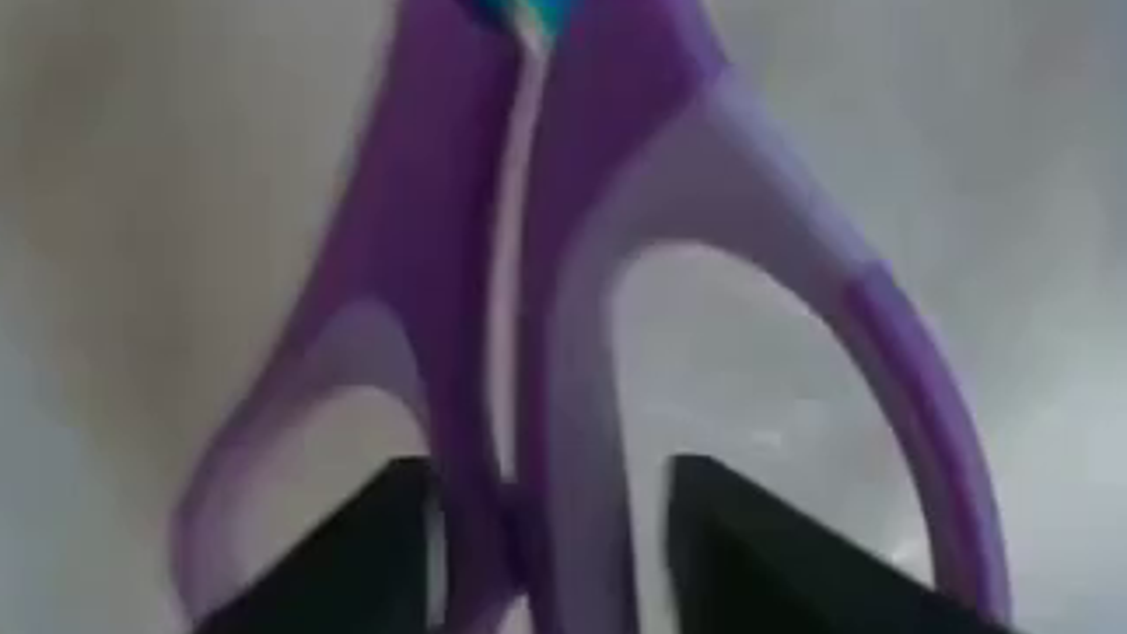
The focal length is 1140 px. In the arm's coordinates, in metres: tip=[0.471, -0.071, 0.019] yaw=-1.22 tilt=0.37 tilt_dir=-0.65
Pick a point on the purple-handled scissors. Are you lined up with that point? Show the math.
Purple-handled scissors: pixel (544, 366)
Spot straight below the gripper: (582, 526)
Gap right in the image ~ -0.006 m
Gap up in the image ~ 0.017 m
Image right, in the arm's axes = (cos(yaw), sin(yaw)) = (cos(-1.22), sin(-1.22)) = (0.344, -0.939)
Image up, in the arm's axes = (-sin(yaw), cos(yaw)) = (0.939, 0.344)
Move = gap right * image right + gap up * image up = -0.006 * (0.344, -0.939) + 0.017 * (0.939, 0.344) = (0.014, 0.011) m
Target = tip + move = (0.471, -0.071) + (0.014, 0.011) = (0.485, -0.060) m
Length of the move = sqrt(0.014**2 + 0.011**2) = 0.018 m
Lined up (within 0.02 m)? 0.018 < 0.02, so yes
